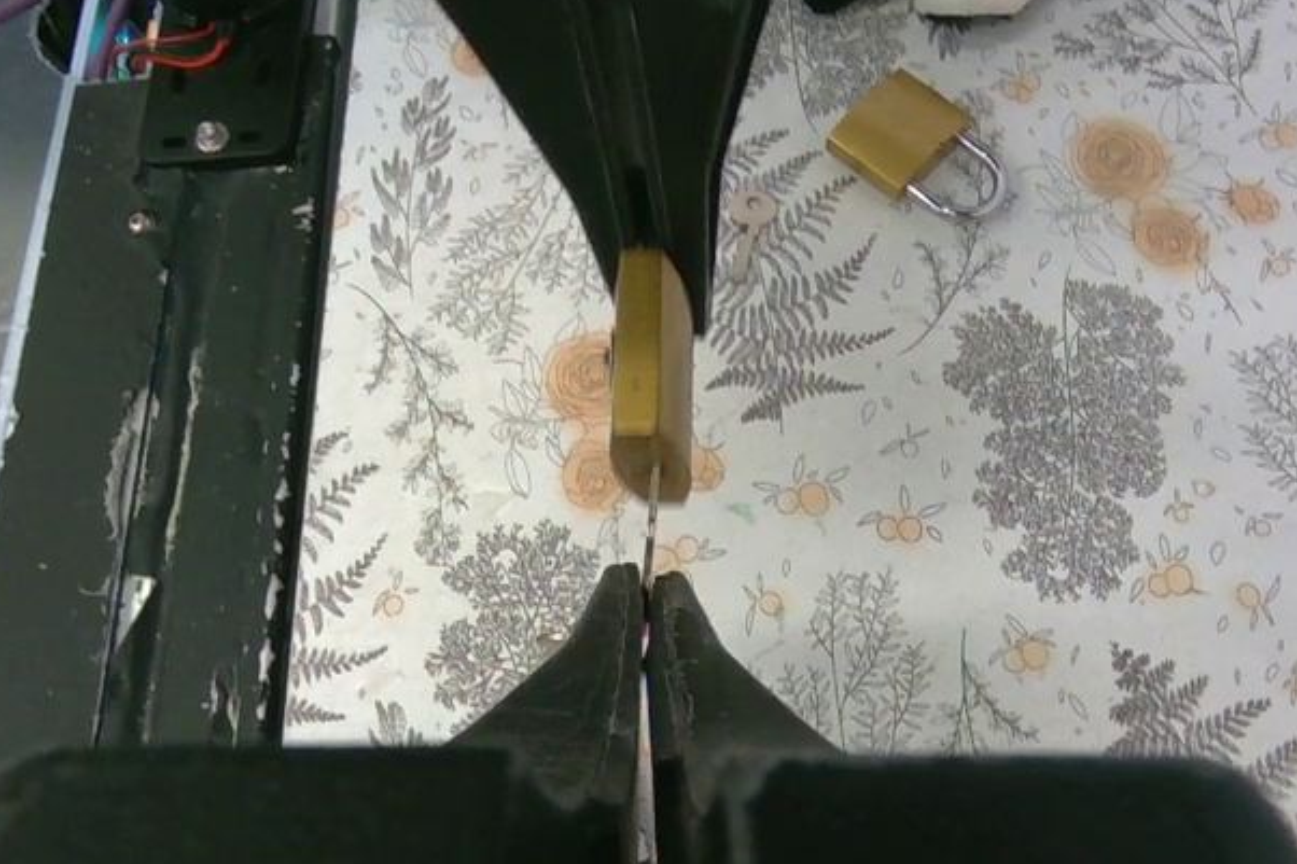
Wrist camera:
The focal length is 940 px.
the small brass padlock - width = 4.7 cm
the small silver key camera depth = 39.1 cm
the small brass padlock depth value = 38.0 cm
